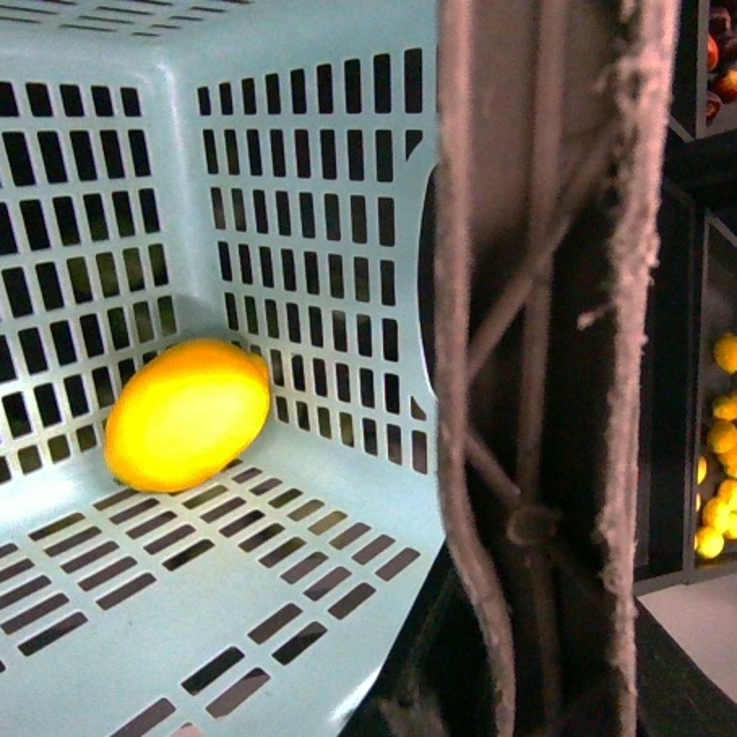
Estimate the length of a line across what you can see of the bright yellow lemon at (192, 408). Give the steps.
Actual size ≈ 4.2 cm
Endpoints: (121, 480), (249, 352)
Size in the image = √((249 − 121)² + (480 − 352)²) = 181 px
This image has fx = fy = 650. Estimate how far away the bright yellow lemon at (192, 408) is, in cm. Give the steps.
Depth = focal length × actual size ÷ size in the image = 650 × 4.2 ÷ 181 = 15.1 cm
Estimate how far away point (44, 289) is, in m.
0.140
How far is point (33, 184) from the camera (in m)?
0.134
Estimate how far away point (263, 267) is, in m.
0.155
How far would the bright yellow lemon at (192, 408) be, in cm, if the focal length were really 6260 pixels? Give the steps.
Depth = focal length × actual size ÷ size in the image = 6260 × 4.2 ÷ 181 = 145.3 cm
